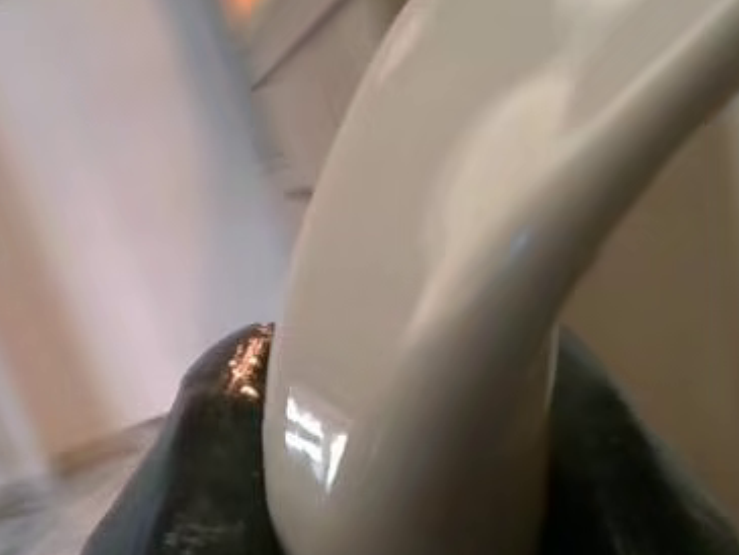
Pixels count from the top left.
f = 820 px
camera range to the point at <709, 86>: 8.3 centimeters
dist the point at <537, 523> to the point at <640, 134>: 4.1 centimeters
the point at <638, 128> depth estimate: 8.3 centimeters
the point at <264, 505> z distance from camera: 6.3 centimeters
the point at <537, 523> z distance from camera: 6.3 centimeters
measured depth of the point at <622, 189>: 8.7 centimeters
